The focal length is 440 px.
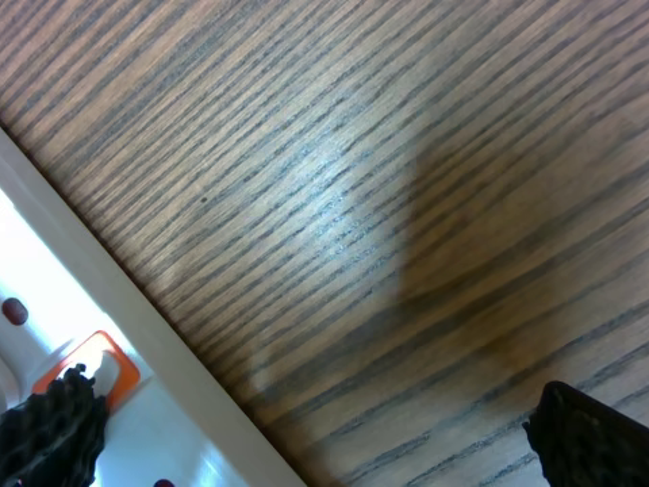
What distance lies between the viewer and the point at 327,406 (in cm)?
11.7

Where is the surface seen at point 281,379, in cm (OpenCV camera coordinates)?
(-1.1, 3.7, 11.9)

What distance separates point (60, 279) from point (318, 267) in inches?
2.48

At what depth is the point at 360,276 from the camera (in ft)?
0.37

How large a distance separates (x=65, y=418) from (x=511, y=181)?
0.10 metres

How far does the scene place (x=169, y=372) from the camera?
4.31 inches

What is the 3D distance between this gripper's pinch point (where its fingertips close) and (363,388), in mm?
23

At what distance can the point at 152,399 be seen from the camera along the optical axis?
10.5cm

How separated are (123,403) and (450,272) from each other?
0.09 meters

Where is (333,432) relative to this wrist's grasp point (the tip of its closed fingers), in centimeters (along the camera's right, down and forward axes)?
(0.2, 1.6, 2.3)

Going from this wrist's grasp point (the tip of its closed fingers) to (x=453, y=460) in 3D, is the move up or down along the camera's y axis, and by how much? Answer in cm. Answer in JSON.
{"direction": "down", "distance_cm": 2.1}

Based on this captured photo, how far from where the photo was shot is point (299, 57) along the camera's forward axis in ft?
0.36

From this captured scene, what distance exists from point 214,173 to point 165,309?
0.04m

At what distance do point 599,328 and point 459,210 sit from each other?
0.140 feet

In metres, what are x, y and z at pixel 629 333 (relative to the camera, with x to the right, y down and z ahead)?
(0.071, 0.021, 0.101)

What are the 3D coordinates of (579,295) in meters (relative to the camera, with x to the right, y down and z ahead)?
(0.060, 0.012, 0.102)

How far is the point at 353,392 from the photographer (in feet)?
0.38

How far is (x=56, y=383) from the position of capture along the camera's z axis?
8.7 centimetres

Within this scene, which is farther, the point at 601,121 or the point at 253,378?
the point at 253,378

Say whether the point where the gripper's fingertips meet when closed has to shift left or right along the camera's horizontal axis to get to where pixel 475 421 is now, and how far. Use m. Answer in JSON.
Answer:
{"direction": "right", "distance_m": 0.038}

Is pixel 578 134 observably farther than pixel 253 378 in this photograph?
No

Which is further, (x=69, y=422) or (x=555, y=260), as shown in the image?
(x=555, y=260)

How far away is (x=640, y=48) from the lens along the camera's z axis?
0.311 ft

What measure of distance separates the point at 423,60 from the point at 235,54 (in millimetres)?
47

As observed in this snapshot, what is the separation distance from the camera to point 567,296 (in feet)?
0.34
